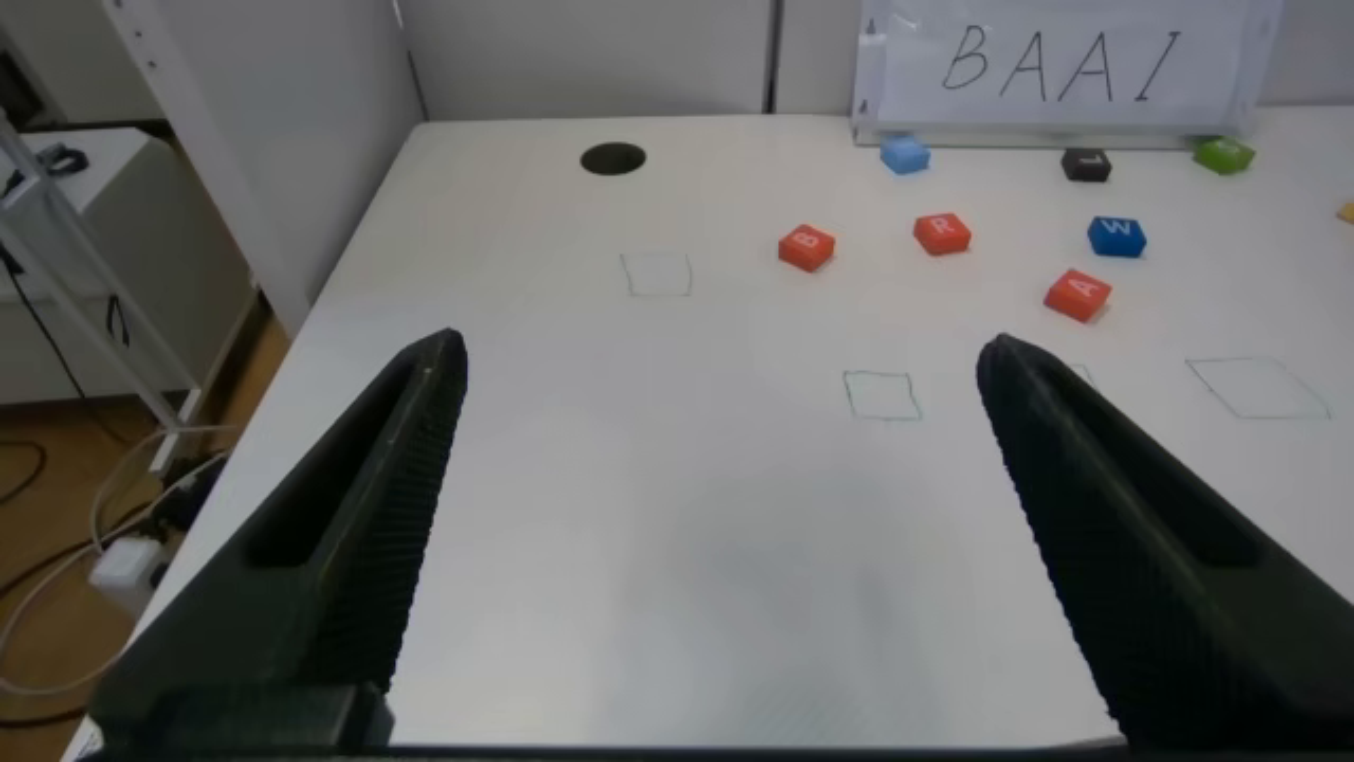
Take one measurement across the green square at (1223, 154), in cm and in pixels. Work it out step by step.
Physical span ≈ 4.0 cm
Endpoints: (1202, 144), (1247, 166)
Span in pixels = √((1247 - 1202)² + (166 - 144)²) = 50 px
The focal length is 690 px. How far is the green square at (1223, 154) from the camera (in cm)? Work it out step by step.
Distance = focal length · physical span / span in pixels = 690 · 4.0 / 50 = 55.2 cm
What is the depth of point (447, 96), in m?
0.676
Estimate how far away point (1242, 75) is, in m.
0.583
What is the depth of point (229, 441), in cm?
128.0
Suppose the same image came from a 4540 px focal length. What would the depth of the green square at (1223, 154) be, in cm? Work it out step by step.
Distance = focal length · physical span / span in pixels = 4540 · 4.0 / 50 = 363.2 cm
